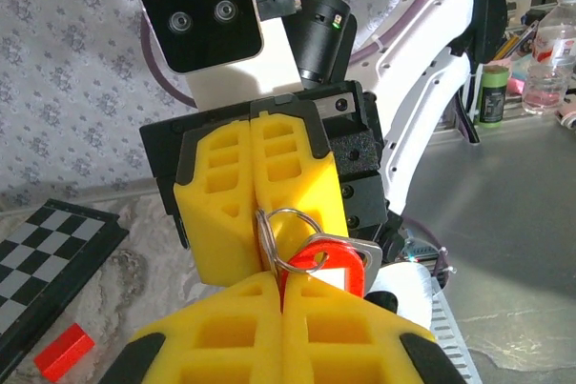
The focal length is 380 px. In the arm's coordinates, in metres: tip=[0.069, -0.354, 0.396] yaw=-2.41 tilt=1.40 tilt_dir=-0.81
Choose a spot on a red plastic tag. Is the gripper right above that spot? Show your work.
Red plastic tag: pixel (333, 255)
Spot straight below the gripper: below the picture
Gap right in the picture ≈ 0.014 m
Gap up in the picture ≈ 0.011 m
Picture right, in the arm's axes = (cos(yaw), sin(yaw)) = (cos(-2.41), sin(-2.41)) = (-0.744, -0.668)
Picture up, in the arm's axes = (-sin(yaw), cos(yaw)) = (0.668, -0.744)
Move = gap right * picture right + gap up * picture up = 0.014 * (-0.744, -0.668) + 0.011 * (0.668, -0.744) = (-0.003, -0.018) m
New position = tip + move = (0.069, -0.354) + (-0.003, -0.018) = (0.066, -0.372) m
Distance to move = sqrt((-0.003)^2 + (-0.018)^2) = 0.018 m
Lined up (within 0.02 m)? 0.018 < 0.02, so yes
